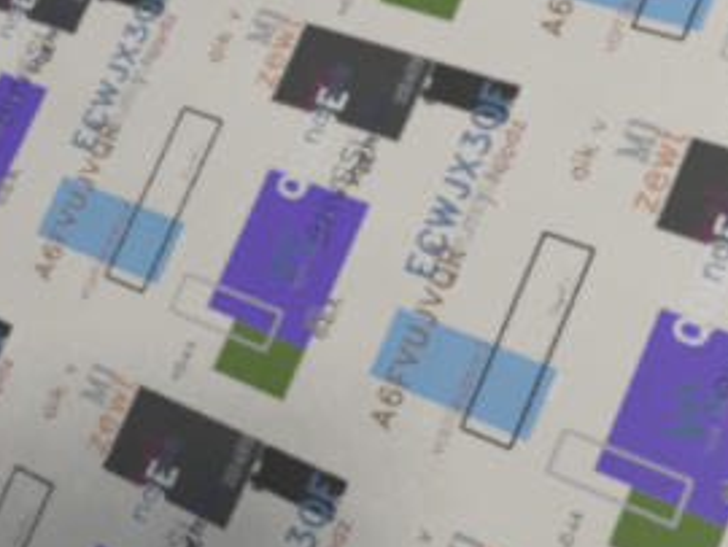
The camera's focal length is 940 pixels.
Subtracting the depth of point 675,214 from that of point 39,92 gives 4 cm.
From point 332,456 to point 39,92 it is 9 cm.
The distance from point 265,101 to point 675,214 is 7 cm.
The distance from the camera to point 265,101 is 17 cm.
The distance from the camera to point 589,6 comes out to 16 cm.
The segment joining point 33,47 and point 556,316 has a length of 11 cm.
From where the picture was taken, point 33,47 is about 19 cm away.
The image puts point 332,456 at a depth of 15 cm.
